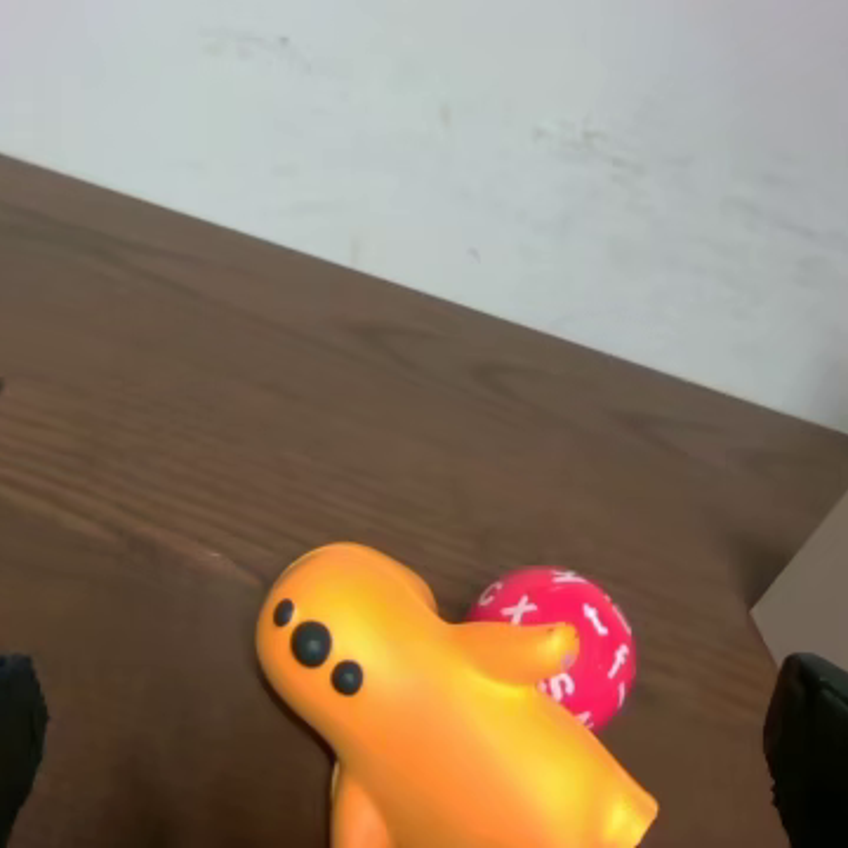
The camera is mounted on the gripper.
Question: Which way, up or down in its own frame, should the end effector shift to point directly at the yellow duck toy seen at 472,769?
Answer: Down.

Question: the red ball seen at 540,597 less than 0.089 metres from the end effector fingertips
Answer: No.

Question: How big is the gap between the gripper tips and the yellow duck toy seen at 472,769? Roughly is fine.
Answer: Around 5 inches.

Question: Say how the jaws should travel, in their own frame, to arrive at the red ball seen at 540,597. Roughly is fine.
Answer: Right by 2 inches, then down by 4 inches, then forward by 6 inches.

